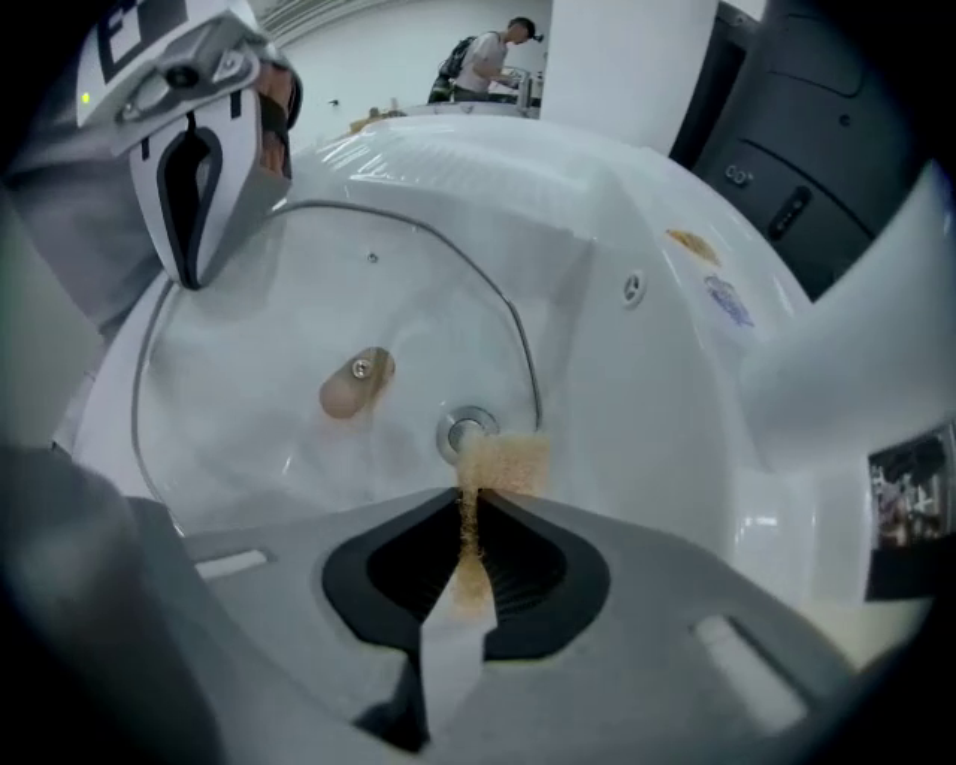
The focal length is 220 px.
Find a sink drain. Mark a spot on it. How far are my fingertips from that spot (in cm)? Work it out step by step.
Where the fingertips would meet: pixel (460, 482), depth ≈ 10.7 cm
Sink drain: pixel (466, 420), depth ≈ 21.5 cm
Ahead = object depth − fingertip depth = 21.5 − 10.7 = 10.8 cm
Right of the fingertips ≈ 0.0 cm
Down from the fingertips ≈ -1.0 cm
Straight-line distance = √(ahead² + right² + down²) = √(10.8² + 0.0² + (-1.0)²) = 10.8 cm
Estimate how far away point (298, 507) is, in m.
0.152
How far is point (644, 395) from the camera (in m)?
0.099
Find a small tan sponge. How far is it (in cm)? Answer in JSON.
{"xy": [505, 463], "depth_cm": 12.3}
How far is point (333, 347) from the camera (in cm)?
20.7
